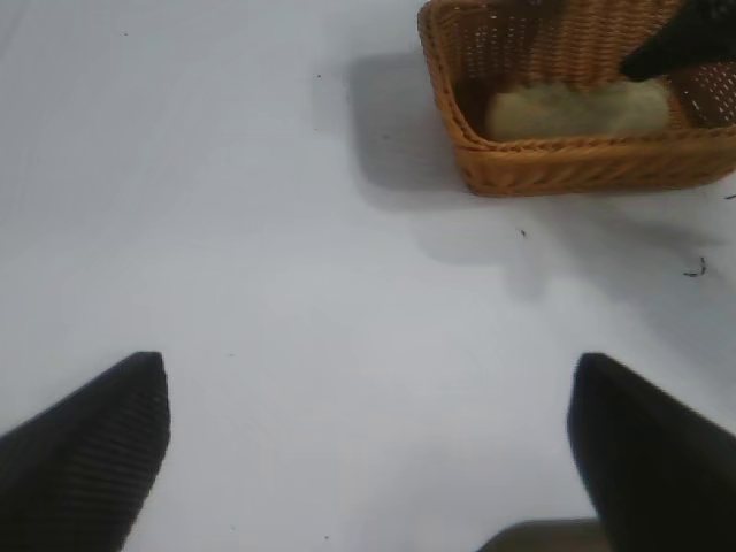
the spot at (313, 53) distance from lens: 59.4 cm
the basket at (552, 167) z-depth: 42.7 cm
distance from the spot at (61, 204) to the spot at (298, 28): 29.4 cm
the spot at (717, 271) range from camera: 43.5 cm
depth to the bread at (575, 109): 47.6 cm
the spot at (61, 204) z-depth: 47.9 cm
the spot at (298, 28) vs the spot at (677, 323) depth delta: 21.0 cm
range to the spot at (482, 45): 52.8 cm
